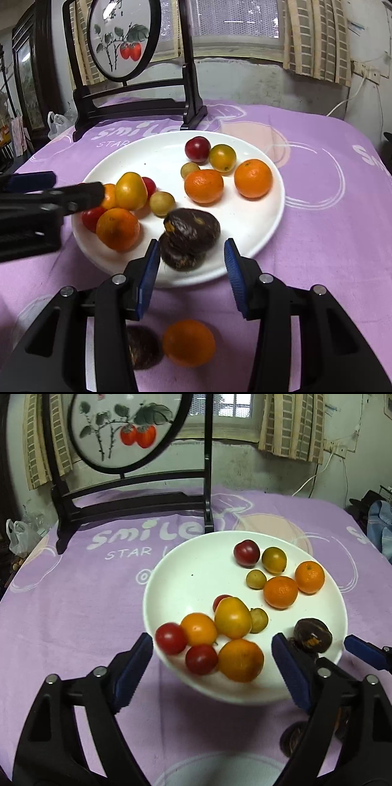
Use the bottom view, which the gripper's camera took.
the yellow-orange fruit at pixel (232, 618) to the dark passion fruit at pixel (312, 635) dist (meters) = 0.08
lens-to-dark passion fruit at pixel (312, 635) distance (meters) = 0.14
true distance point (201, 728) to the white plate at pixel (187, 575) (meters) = 0.20
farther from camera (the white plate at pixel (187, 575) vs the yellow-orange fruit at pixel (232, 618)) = white plate
